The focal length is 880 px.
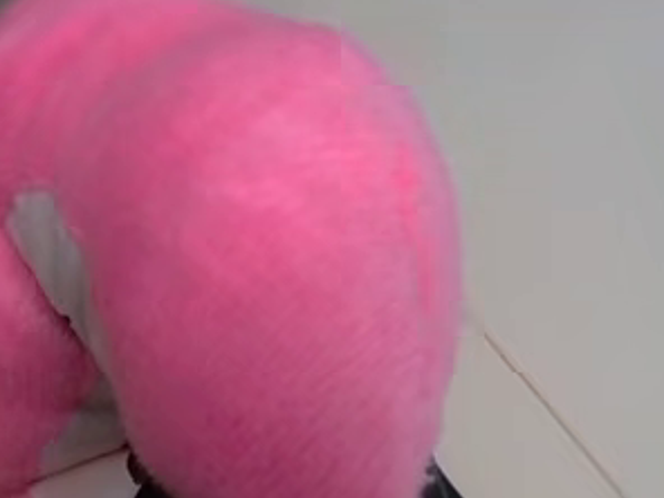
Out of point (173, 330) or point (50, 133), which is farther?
point (50, 133)

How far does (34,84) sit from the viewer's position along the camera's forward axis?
0.091 metres

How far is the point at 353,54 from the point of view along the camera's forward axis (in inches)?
3.13

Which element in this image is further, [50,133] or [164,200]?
[50,133]

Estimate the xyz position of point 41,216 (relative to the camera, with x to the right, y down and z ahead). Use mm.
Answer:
(-28, -3, 82)

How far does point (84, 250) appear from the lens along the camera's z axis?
73 mm

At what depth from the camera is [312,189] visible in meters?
0.063

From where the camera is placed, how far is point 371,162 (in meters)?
0.068

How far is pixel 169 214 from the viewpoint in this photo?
63 mm

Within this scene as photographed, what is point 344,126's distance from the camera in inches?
2.70

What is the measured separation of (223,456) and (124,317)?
1.4cm

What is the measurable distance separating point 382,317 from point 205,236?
13 millimetres

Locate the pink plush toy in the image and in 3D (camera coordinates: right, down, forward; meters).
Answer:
[200,357], at (-0.009, 0.008, 0.060)

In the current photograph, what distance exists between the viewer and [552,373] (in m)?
0.190

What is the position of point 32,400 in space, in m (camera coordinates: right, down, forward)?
(-0.035, 0.018, 0.099)
